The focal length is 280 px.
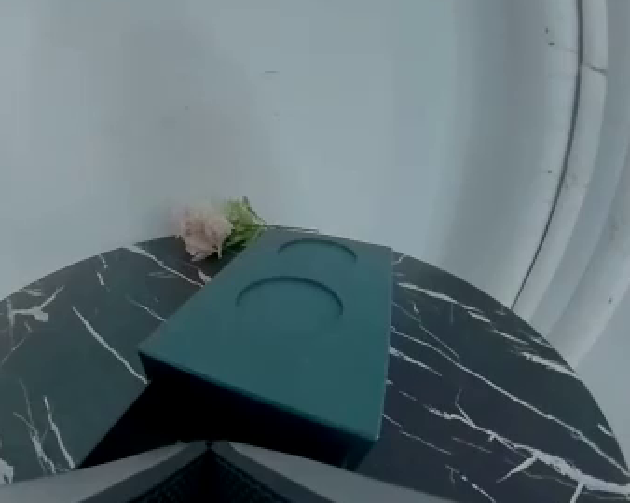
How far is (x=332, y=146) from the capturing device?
58.9cm

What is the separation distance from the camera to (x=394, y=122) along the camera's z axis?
63.9 cm

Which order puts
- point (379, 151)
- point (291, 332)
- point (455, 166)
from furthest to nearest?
point (455, 166), point (379, 151), point (291, 332)

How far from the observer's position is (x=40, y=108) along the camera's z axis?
0.288m

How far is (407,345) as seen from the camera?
27.8 centimetres

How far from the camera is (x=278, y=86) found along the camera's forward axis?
1.612 ft

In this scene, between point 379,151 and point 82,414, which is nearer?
point 82,414

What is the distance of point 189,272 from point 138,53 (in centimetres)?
36.0

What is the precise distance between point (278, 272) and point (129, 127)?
367 mm

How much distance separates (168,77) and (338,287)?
0.424 m

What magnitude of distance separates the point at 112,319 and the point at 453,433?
349 millimetres

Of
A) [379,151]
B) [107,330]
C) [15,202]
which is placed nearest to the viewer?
[107,330]

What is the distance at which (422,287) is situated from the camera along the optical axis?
0.387m

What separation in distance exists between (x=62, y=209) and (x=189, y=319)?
398 millimetres

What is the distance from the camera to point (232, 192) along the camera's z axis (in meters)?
0.519

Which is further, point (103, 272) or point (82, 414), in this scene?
point (103, 272)

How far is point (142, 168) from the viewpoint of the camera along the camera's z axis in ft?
1.366

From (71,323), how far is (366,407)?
32.1cm

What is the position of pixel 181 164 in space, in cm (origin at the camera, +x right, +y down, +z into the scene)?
(-21.9, -15.9, 45.2)

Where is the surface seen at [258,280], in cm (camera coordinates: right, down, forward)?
(-4.6, 2.3, 23.0)

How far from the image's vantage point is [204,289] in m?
0.210

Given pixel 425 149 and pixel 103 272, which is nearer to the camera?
pixel 103 272

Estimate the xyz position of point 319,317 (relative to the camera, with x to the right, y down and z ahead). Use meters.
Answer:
(0.004, 0.045, 0.196)
